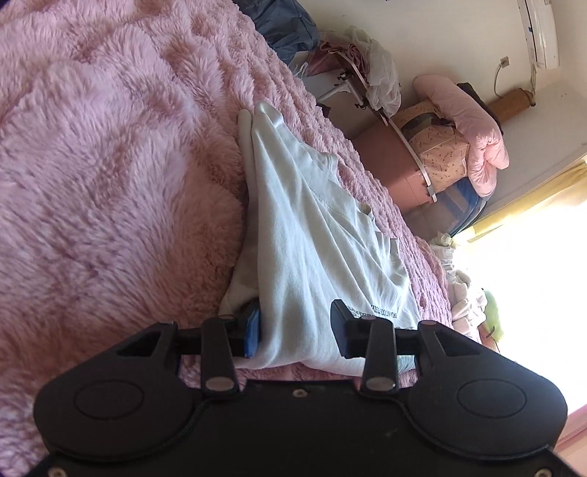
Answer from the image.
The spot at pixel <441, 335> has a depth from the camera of 8.3 centimetres.
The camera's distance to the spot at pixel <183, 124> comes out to 18.2 centimetres.
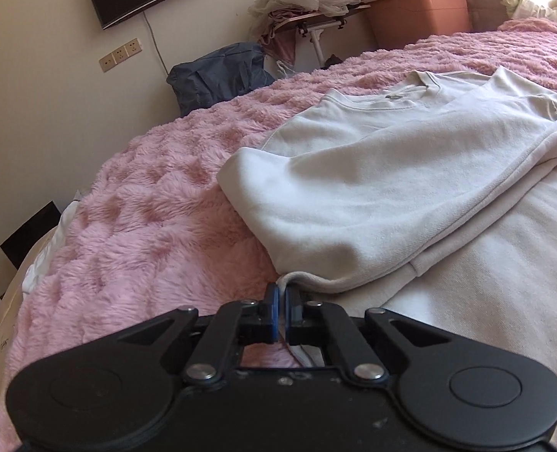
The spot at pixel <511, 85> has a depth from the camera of 29.4 centimetres.
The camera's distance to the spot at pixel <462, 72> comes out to 37.1 centimetres.
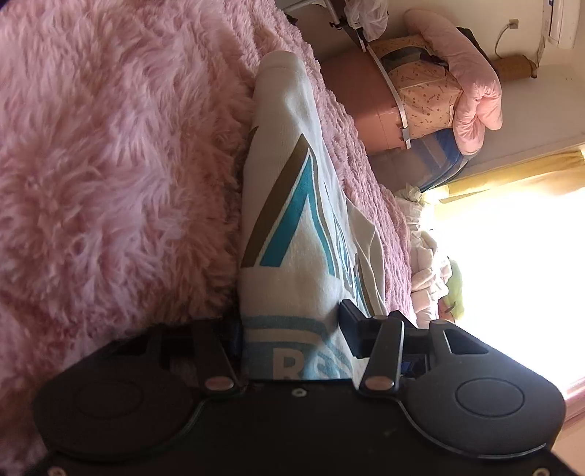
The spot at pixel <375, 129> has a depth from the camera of 123.8 centimetres.
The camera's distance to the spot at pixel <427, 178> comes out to 141.0 centimetres.
